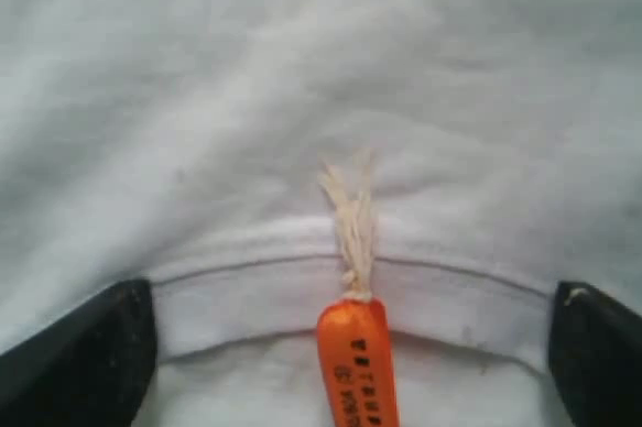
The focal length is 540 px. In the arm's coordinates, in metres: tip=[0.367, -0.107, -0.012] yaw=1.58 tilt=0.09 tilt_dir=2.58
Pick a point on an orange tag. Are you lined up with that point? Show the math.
Orange tag: at (359, 404)
Spot straight below the gripper: (357, 320)
Offset right in the image: about 0.000 m
Offset up in the image: about -0.013 m
Image right, in the arm's axes = (cos(yaw), sin(yaw)) = (cos(1.58), sin(1.58)) = (-0.009, 1.000)
Image up, in the arm's axes = (-sin(yaw), cos(yaw)) = (-1.000, -0.009)
Move = offset right * image right + offset up * image up = 0.000 * (-0.009, 1.000) + (-0.013) * (-1.000, -0.009) = (0.013, 0.000) m
Target = tip + move = (0.367, -0.107) + (0.013, 0.000) = (0.380, -0.107) m
Distance to move = sqrt(0.013^2 + 0.000^2) = 0.013 m
Lined up (within 0.02 m)? 0.013 < 0.02, so yes
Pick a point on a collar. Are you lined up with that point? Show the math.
Collar: at (463, 299)
Spot straight below the gripper: (357, 320)
Offset right in the image: about 0.024 m
Offset up in the image: about 0.004 m
Image right, in the arm's axes = (cos(yaw), sin(yaw)) = (cos(1.58), sin(1.58)) = (-0.009, 1.000)
Image up, in the arm's axes = (-sin(yaw), cos(yaw)) = (-1.000, -0.009)
Move = offset right * image right + offset up * image up = 0.024 * (-0.009, 1.000) + 0.004 * (-1.000, -0.009) = (-0.004, 0.024) m
Target = tip + move = (0.367, -0.107) + (-0.004, 0.024) = (0.363, -0.083) m
Distance to move = sqrt((-0.004)^2 + 0.024^2) = 0.024 m
Lined up (within 0.02 m)? 0.024 >= 0.02, so no
